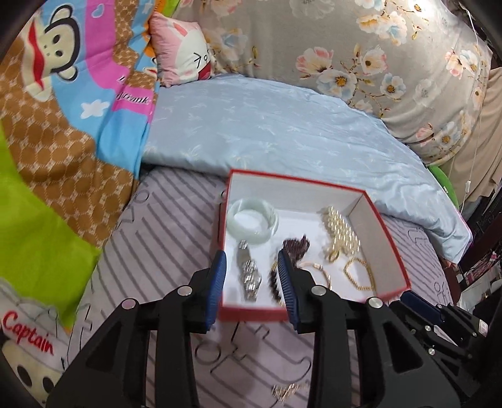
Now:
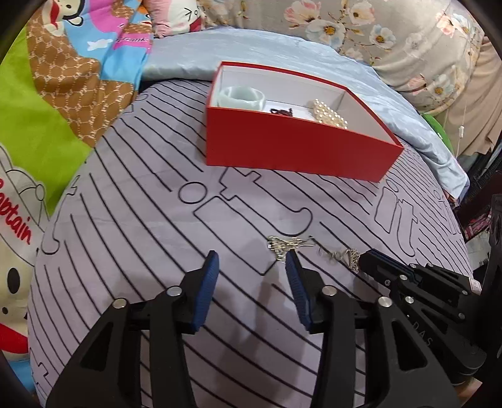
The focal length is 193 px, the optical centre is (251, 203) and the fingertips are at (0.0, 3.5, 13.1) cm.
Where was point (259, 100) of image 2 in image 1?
[272, 227]
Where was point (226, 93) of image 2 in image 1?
[236, 210]
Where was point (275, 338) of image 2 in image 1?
out of view
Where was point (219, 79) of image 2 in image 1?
[229, 193]
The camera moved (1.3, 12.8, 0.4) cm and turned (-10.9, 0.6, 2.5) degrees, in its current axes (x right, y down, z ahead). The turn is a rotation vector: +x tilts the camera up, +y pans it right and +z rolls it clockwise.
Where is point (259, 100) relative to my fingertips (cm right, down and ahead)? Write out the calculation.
Match in image 1: (272, 227)
Lens distortion: too large to triangulate
Depth ≈ 24.5 cm
Right of the camera ≈ 1.3 cm
Down from the camera ≈ -14.5 cm
Offset = (right, down, depth) - fingertips = (1.3, -14.5, 24.5) - (0.0, 3.5, 13.1) = (1.3, -18.0, 11.4) cm
Between the fingers? no
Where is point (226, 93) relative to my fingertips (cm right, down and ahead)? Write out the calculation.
Match in image 1: (236, 210)
Lens distortion: too large to triangulate
Depth ≈ 26.4 cm
Right of the camera ≈ -3.8 cm
Down from the camera ≈ -17.1 cm
Offset = (right, down, depth) - fingertips = (-3.8, -17.1, 26.4) - (0.0, 3.5, 13.1) = (-3.8, -20.6, 13.3) cm
Between the fingers? no
